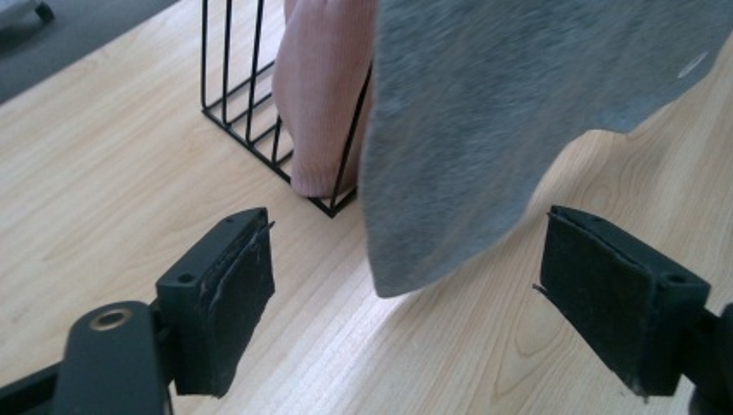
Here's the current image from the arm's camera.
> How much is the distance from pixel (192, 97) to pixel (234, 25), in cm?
10.7 centimeters or so.
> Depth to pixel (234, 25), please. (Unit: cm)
That's 39.1 centimeters.
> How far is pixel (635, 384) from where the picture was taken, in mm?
About 70 millimeters.
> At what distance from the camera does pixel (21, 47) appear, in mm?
Looks like 1316 millimeters.
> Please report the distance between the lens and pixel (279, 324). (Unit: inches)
About 9.2 inches.
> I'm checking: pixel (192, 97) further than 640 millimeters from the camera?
No.
